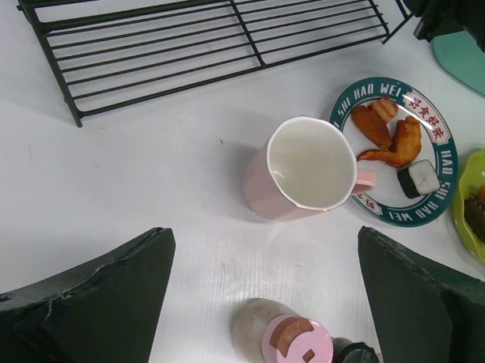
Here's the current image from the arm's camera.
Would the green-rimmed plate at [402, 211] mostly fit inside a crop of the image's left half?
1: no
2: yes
1
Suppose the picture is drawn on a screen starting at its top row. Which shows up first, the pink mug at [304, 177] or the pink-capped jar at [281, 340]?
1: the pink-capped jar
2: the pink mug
2
